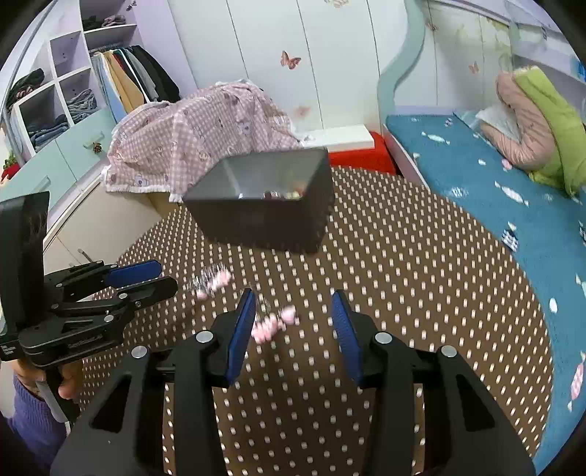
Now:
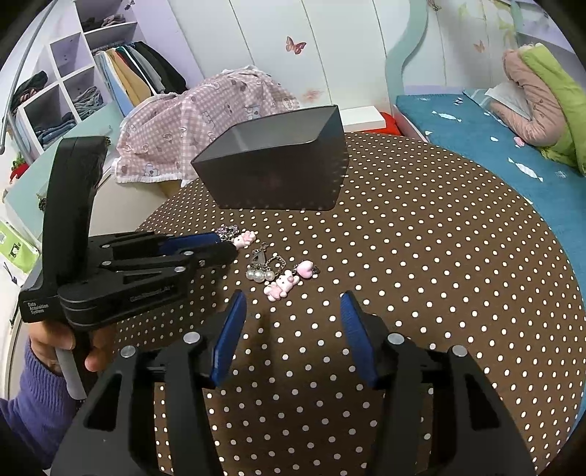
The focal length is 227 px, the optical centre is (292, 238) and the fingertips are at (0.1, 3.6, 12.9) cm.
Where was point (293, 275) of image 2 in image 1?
[277, 320]
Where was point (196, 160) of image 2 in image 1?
[187, 196]
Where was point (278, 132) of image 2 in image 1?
[269, 174]
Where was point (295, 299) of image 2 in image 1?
[279, 342]
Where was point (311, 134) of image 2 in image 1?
[300, 185]
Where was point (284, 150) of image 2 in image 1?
[274, 200]
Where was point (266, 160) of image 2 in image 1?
[257, 207]
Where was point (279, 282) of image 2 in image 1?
[264, 325]
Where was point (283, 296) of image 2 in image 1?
[268, 339]
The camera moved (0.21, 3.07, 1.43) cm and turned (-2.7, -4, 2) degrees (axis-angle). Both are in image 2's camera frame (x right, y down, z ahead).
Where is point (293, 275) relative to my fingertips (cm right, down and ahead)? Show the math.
Match in image 1: (277, 320)
Lens distortion: too large to triangulate
Depth by eye ≈ 16.5 cm
Right of the camera = (x − centre x) × depth ÷ focal length = (293 − 292) × 16.5 ÷ 227 = 0.1 cm
Down from the camera = (y − centre y) × depth ÷ focal length = (275 − 238) × 16.5 ÷ 227 = 2.7 cm
Offset = (right, down, depth) − fingertips = (0.1, 2.7, 16.5) − (0.1, 3.6, 12.9) = (0.0, -0.9, 3.6) cm
If I closed now, would that point be between the fingertips? no
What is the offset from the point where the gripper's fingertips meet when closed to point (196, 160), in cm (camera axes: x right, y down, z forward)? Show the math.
Match in image 1: (187, 196)
Lens distortion: too large to triangulate
Depth by eye ≈ 21.6 cm
Right of the camera ≈ -10.3 cm
Down from the camera ≈ -8.4 cm
Offset = (right, down, depth) − fingertips = (-10.3, -8.4, 21.6) − (0.1, 3.6, 12.9) = (-10.4, -12.0, 8.7) cm
If I closed now, would that point be between the fingertips? no
